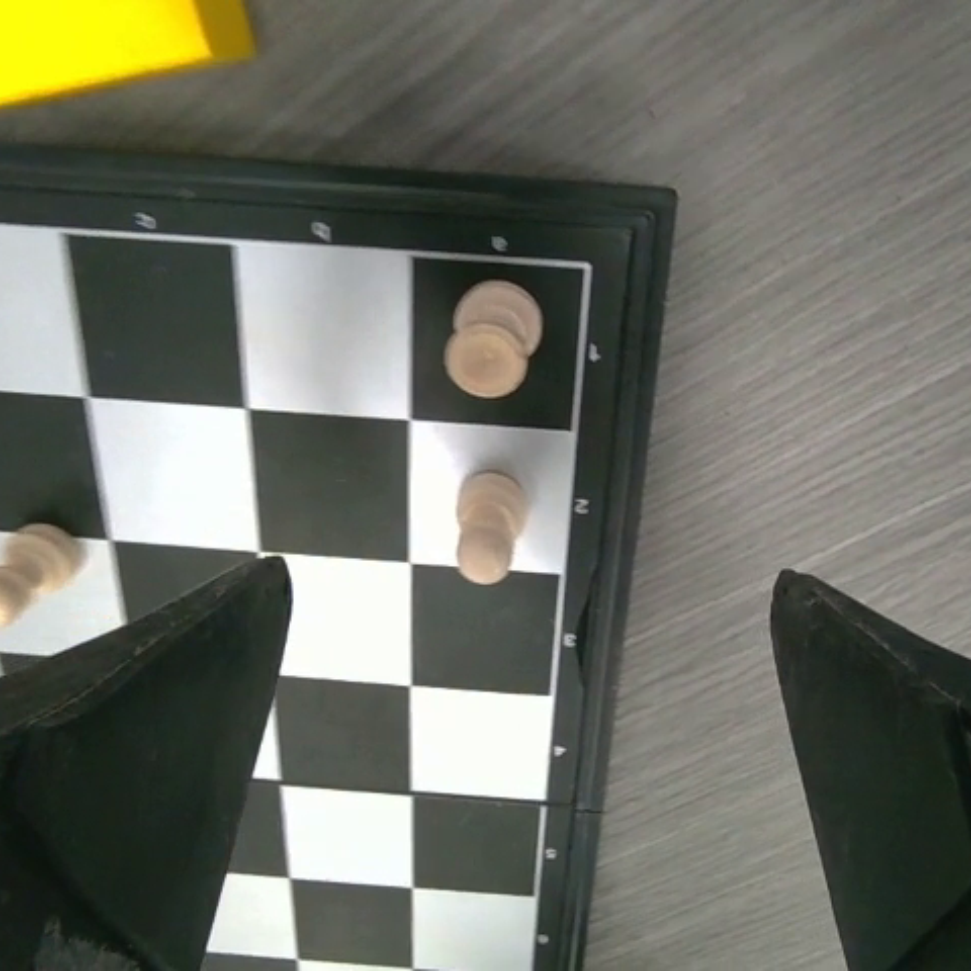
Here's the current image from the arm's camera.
(1) How far apart, point to point, are the toppled pawn at column 496, row 314 and the board at column 104, row 344?
Solution: 8.7 cm
(2) Planning a pinch grasp: is the toppled pawn at column 496, row 314 narrower than the 3 cm finger gap? True or false?
Solution: true
(3) Range to the toppled pawn at column 496, row 314?
Solution: 16.5 cm
